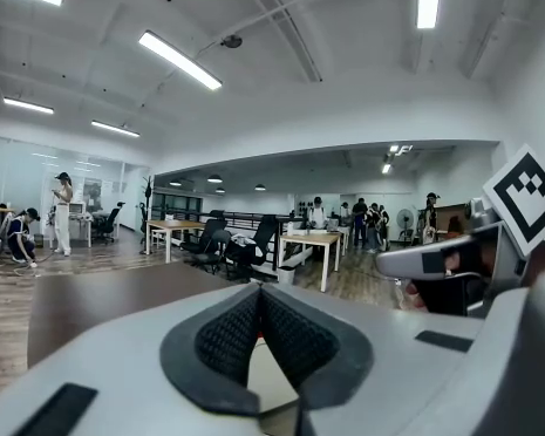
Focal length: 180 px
Prompt: distance the surface at (x=345, y=271) and the surface at (x=168, y=203)
[1] 5.35m
[2] 9.94m
Response: [1]

Prompt: distance the surface at (x=117, y=101) and the surface at (x=358, y=256)
[1] 7.07m
[2] 1.19m
[3] 2.16m
[4] 3.91m
Response: [1]

Prompt: distance the surface at (x=181, y=125) and the surface at (x=346, y=118)
[1] 4.11m
[2] 2.66m
Response: [1]

Prompt: Is the surface at (x=181, y=125) or the surface at (x=305, y=79) the nearer one?
[1] the surface at (x=305, y=79)
[2] the surface at (x=181, y=125)
Response: [1]

Prompt: From this vantage point, how far off is the surface at (x=168, y=203)?
[1] 11.31m
[2] 5.17m
Response: [2]

